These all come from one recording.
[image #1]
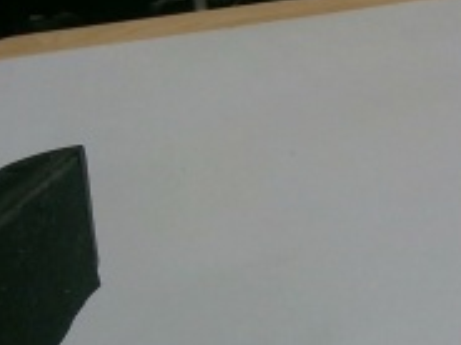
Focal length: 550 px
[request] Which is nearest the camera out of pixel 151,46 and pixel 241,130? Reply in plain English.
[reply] The nearer to the camera, of pixel 151,46 and pixel 241,130, is pixel 241,130.
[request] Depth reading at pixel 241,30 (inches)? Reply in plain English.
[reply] In this image, the depth of pixel 241,30 is roughly 17.6 in.
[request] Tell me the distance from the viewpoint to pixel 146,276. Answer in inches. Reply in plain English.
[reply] In camera coordinates, pixel 146,276 has a depth of 9.6 in.
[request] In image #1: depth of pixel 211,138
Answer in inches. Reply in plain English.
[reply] Along the camera's viewing axis, pixel 211,138 is 12.8 in out.
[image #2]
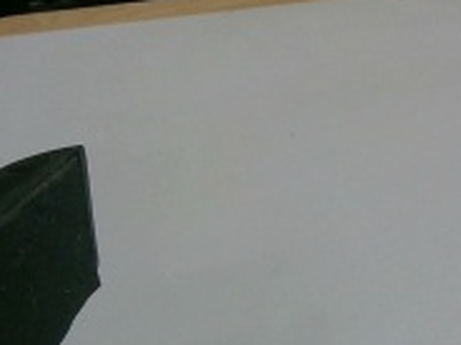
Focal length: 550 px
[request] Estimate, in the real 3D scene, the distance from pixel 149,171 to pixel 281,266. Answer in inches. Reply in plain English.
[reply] The distance separating pixel 149,171 and pixel 281,266 is roughly 3.7 in.
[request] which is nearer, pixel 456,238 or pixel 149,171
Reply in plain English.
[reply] Measured from the camera, the closer of pixel 456,238 and pixel 149,171 is pixel 456,238.
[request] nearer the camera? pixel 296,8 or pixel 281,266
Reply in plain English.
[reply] Comparing pixel 296,8 with pixel 281,266, the nearer to the camera is pixel 281,266.
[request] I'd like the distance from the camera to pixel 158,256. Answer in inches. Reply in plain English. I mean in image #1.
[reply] The range from the camera to pixel 158,256 is 9.9 in.
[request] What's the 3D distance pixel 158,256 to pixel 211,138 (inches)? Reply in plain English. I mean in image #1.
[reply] In the real scene, pixel 158,256 and pixel 211,138 are separated by 3.7 in, point to point.
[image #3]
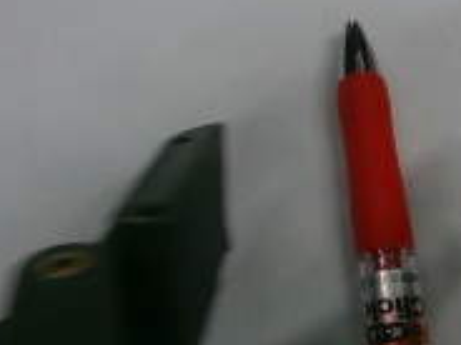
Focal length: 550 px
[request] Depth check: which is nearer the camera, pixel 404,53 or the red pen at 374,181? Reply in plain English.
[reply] Comparing pixel 404,53 with the red pen at 374,181, the nearer to the camera is the red pen at 374,181.
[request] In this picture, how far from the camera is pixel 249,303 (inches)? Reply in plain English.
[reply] The depth of pixel 249,303 is 4.5 in.
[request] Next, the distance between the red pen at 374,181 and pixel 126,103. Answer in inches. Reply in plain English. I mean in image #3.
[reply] Straight-line distance, the red pen at 374,181 to pixel 126,103: 2.4 in.
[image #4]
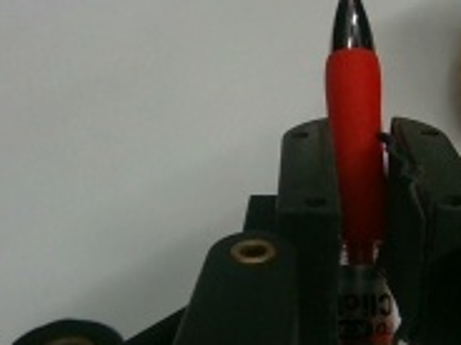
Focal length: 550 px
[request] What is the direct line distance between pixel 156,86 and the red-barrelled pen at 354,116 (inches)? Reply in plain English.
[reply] Measured point to point, pixel 156,86 and the red-barrelled pen at 354,116 are 6.0 in apart.
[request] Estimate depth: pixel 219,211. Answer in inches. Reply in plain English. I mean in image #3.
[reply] Seen from the camera, pixel 219,211 lies at a depth of 3.8 in.
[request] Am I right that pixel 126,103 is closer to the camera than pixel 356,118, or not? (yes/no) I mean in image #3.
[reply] No
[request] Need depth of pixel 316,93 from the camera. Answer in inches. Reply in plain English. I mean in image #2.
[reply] Pixel 316,93 lies at roughly 13.1 in from the camera.
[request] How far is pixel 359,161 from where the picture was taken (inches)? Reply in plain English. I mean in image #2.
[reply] Pixel 359,161 sits 10.9 in from the camera.
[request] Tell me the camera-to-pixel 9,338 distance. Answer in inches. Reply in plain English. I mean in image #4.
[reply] The distance from the camera to pixel 9,338 is 7.2 in.
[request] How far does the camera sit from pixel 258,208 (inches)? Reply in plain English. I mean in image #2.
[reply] The z-distance from the camera to pixel 258,208 is 10.0 in.
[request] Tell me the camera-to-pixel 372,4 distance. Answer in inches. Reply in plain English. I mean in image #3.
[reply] Pixel 372,4 appears at a camera distance of 5.3 in.
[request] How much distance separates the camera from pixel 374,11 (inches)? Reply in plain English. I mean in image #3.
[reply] The camera sees pixel 374,11 at a depth of 5.2 in.
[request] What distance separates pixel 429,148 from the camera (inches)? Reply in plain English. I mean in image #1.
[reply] Pixel 429,148 has a depth from the camera of 11.6 in.
